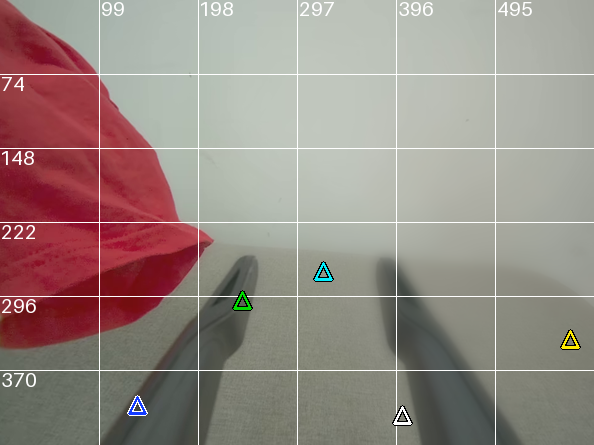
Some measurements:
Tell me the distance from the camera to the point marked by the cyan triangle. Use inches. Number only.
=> 14.7
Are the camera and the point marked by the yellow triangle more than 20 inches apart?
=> Nope
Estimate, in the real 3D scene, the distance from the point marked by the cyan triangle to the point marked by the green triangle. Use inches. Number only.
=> 11.6
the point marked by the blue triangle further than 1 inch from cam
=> Yep
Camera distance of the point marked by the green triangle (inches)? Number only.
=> 3.4
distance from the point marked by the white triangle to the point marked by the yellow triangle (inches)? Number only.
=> 8.6
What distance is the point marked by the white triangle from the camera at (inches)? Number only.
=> 8.0
